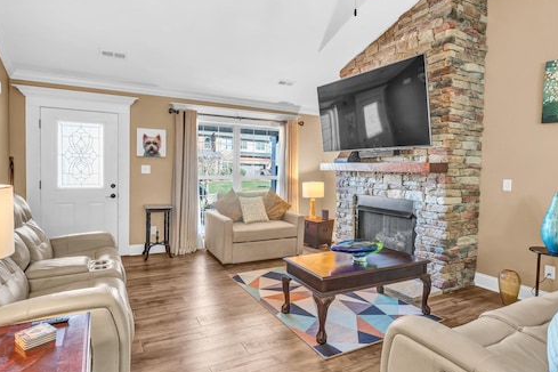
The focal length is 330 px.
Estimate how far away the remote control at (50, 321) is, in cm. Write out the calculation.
Opposite edges: (31, 322), (68, 319)
Real span across the line of sight ≈ 16.3 cm
Span in the image = √((68 - 31)² + (322 - 319)²) = 37 px
Distance from the camera = focal length · real span / span in the image = 330 · 16.3 / 37 = 145.4 cm
